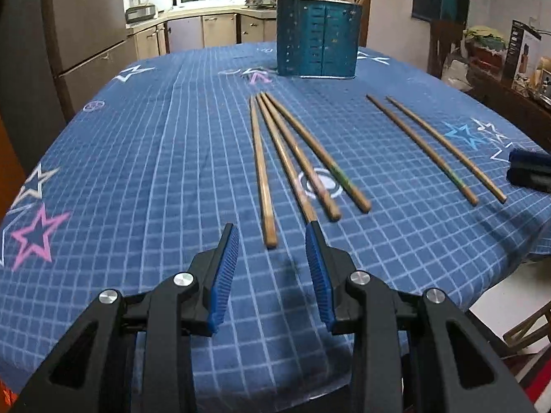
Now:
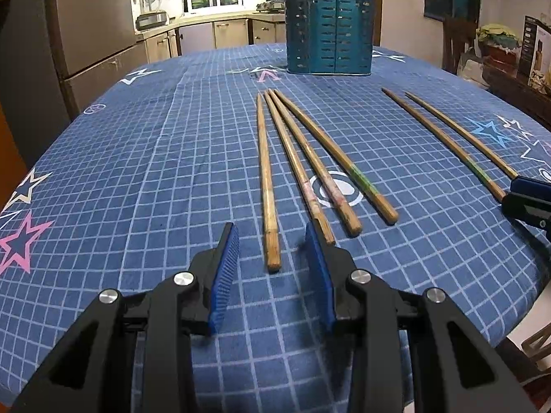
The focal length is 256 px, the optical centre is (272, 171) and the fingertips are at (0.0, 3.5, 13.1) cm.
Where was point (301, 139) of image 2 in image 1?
[291, 140]
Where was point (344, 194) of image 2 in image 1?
[327, 188]
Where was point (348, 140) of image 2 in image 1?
[332, 141]
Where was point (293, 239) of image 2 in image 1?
[286, 224]
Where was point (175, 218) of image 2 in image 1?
[186, 208]
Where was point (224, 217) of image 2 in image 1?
[228, 207]
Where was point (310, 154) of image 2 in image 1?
[298, 154]
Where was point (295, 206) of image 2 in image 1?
[286, 197]
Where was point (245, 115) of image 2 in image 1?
[240, 116]
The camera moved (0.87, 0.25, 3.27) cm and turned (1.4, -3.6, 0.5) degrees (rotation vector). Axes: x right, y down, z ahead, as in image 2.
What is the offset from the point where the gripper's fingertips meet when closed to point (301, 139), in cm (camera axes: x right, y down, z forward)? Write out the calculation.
Same point in image 1: (291, 140)
Lens distortion: small
Corrected for the turn = (291, 140) rotated by (-1.4, 3.6, -0.5) degrees = (307, 146)
Disparity in y = 146 - 139 = 7 px, too small to triangulate
Depth by eye ~ 20.7 cm
Right of the camera = (x - centre x) * depth / focal length = (301 - 272) * 20.7 / 256 = 2.3 cm
Down from the camera = (y - centre y) * depth / focal length = (139 - 171) * 20.7 / 256 = -2.6 cm
Offset = (right, down, depth) - fingertips = (2.3, -2.6, 20.7) - (0.0, 3.5, 13.1) = (2.3, -6.1, 7.6) cm
If I closed now, would that point be between the fingertips? no
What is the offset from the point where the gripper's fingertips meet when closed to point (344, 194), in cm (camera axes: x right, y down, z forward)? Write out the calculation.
Same point in image 1: (327, 188)
Lens distortion: small
Corrected for the turn = (327, 188) rotated by (-1.4, 3.6, -0.5) degrees = (344, 194)
Disparity in x = 344 - 344 = 0 px, too small to triangulate
Depth by eye ~ 15.7 cm
Right of the camera ~ 4.6 cm
Down from the camera ~ 1.5 cm
Offset = (right, down, depth) - fingertips = (4.6, 1.5, 15.7) - (0.0, 3.5, 13.1) = (4.6, -2.0, 2.6) cm
If I closed now, would that point be between the fingertips? no
